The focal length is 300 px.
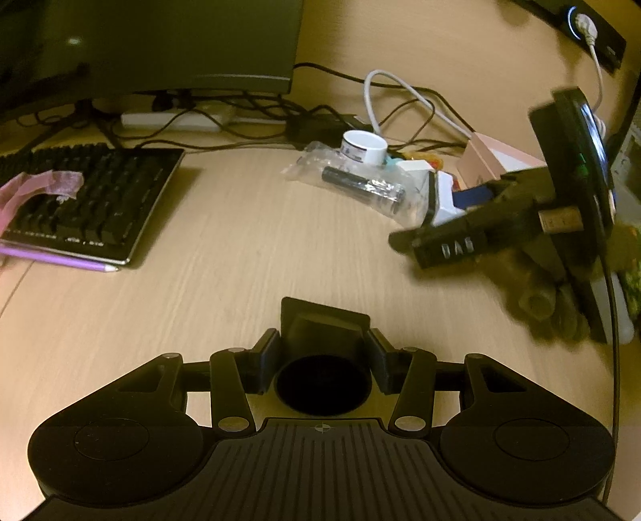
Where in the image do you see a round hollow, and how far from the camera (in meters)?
[323,345], 0.127 meters

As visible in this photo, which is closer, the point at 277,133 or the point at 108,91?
the point at 108,91

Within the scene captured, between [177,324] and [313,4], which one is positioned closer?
[177,324]

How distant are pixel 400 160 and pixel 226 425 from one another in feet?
1.114

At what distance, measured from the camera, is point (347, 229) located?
0.921ft

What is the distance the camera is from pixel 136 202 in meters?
0.217

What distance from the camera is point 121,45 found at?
0.702 ft

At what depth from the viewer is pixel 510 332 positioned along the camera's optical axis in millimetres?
225

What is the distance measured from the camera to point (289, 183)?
0.319 meters

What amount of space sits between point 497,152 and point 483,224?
1.063 feet

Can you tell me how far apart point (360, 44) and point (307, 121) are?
0.146 meters

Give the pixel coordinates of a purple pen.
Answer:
(60,259)

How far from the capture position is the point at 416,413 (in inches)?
2.59

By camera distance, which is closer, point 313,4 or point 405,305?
point 405,305

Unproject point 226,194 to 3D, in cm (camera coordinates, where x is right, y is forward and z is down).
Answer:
(-9.8, 29.1, -7.1)

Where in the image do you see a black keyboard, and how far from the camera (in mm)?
[88, 196], 203 mm

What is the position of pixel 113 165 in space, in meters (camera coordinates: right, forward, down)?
(-0.198, 0.226, -0.094)

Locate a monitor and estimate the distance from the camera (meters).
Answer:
[160,44], 0.225 meters

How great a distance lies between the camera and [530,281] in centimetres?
17.5

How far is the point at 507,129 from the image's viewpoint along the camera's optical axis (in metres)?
0.409

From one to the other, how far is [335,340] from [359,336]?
13mm
